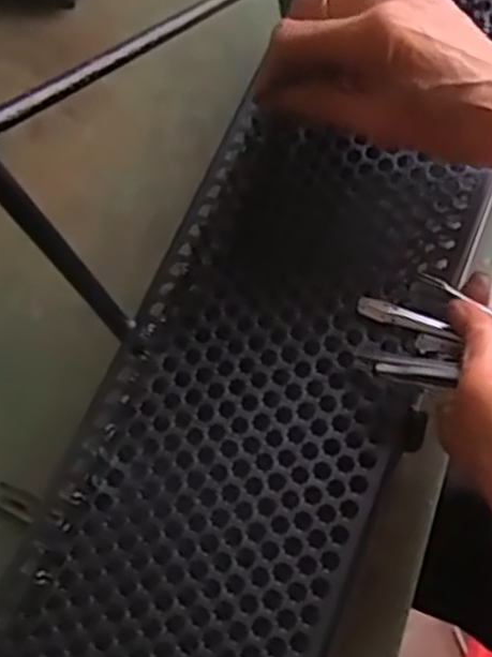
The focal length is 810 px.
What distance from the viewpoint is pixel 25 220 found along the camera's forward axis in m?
0.324

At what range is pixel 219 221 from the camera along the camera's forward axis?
1.347 ft

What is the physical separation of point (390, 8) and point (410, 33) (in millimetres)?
14

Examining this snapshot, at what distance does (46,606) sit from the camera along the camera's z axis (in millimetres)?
464

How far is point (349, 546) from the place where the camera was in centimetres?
35.6

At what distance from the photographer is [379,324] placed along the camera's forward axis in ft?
1.268

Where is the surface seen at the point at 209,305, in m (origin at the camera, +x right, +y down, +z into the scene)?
(-0.017, -0.011, 0.407)

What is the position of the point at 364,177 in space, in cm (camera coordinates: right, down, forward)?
(7.6, -9.6, 50.9)

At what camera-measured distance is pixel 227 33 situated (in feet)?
1.851

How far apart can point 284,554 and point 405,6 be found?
0.794ft

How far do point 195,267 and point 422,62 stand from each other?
0.149 meters

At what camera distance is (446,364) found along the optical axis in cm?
35.4

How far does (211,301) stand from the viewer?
0.407 meters

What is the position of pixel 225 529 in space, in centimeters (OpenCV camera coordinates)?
(-0.8, 9.0, 36.8)

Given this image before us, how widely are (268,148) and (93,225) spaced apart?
0.144 meters

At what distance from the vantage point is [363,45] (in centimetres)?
34.1

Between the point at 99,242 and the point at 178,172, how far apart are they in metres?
0.066
